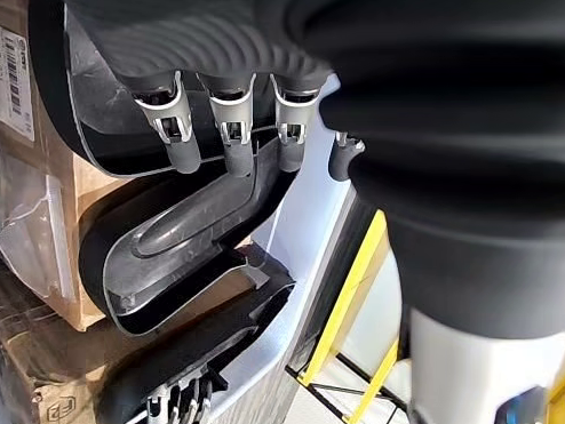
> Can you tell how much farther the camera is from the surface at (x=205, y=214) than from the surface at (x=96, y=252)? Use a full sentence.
The offset in depth of the surface at (x=205, y=214) relative to the surface at (x=96, y=252) is 128 millimeters.
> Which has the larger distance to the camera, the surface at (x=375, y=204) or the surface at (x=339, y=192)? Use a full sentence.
Out of the surface at (x=375, y=204) and the surface at (x=339, y=192), the one further from the camera is the surface at (x=339, y=192).
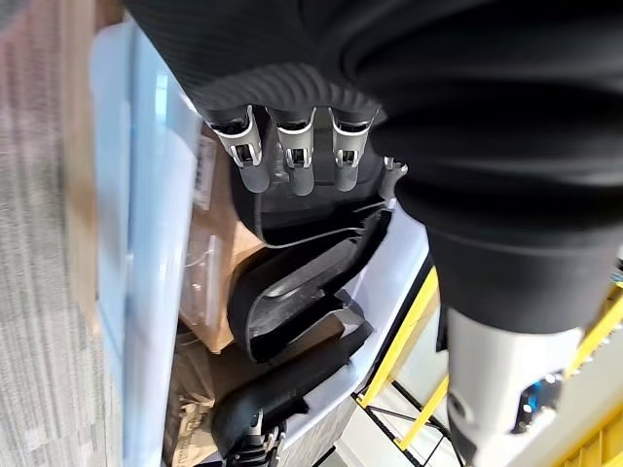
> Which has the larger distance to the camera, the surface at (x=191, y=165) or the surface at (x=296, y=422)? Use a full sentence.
Out of the surface at (x=191, y=165) and the surface at (x=296, y=422), the one further from the camera is the surface at (x=296, y=422).
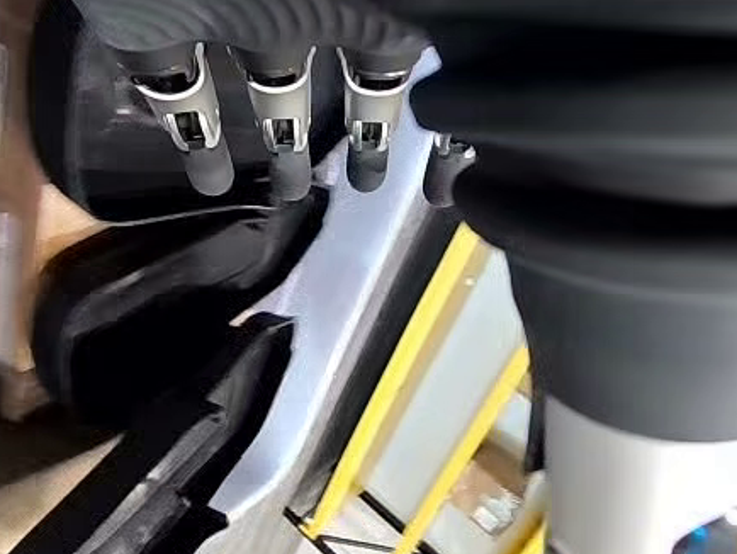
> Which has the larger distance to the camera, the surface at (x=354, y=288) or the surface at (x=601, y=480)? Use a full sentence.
Out of the surface at (x=354, y=288) and the surface at (x=601, y=480), the one further from the camera is the surface at (x=354, y=288).
